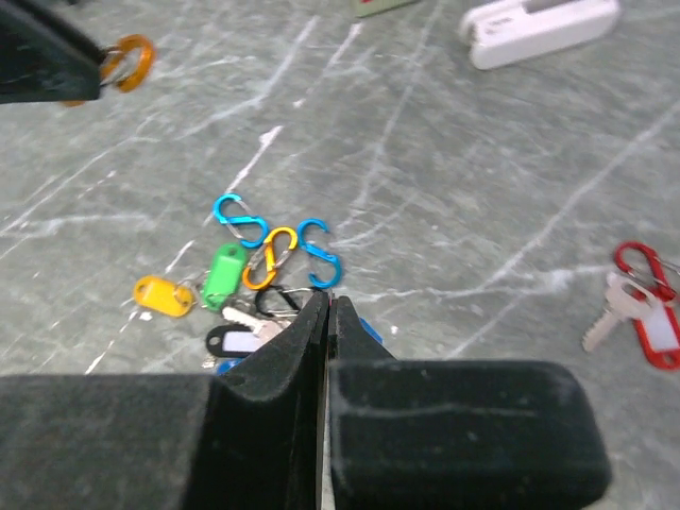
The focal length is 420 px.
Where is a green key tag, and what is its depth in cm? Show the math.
Location: (230, 259)
Edges: (212, 310), (236, 243)
Size in pixels = sqrt((236 - 212)**2 + (310 - 243)**2) = 71 px
True size ~ 5.0 cm
Depth = focal length * true size / size in pixels = 420 * 5.0 / 71 = 29.6 cm
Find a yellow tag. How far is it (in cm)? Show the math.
Location: (154, 292)
Edges: (158, 312), (168, 281)
Size in pixels = sqrt((168 - 158)**2 + (312 - 281)**2) = 33 px
True size ~ 2.2 cm
Depth = focal length * true size / size in pixels = 420 * 2.2 / 33 = 28.0 cm
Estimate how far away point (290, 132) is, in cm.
33.0
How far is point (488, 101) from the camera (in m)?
0.312
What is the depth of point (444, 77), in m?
0.324
